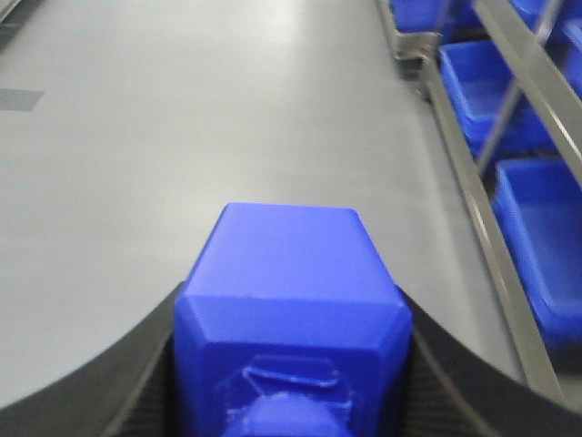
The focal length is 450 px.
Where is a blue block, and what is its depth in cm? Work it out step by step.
Position in the image: (292, 332)
Edges: (175, 320), (410, 320)
Span in the image = 410 - 175 = 235 px
True span ≈ 4.9 cm
Distance from the camera = focal length · true span / span in the image = 450 · 4.9 / 235 = 9.4 cm
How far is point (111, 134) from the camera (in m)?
1.649
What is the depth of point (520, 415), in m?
0.071
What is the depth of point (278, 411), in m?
0.081
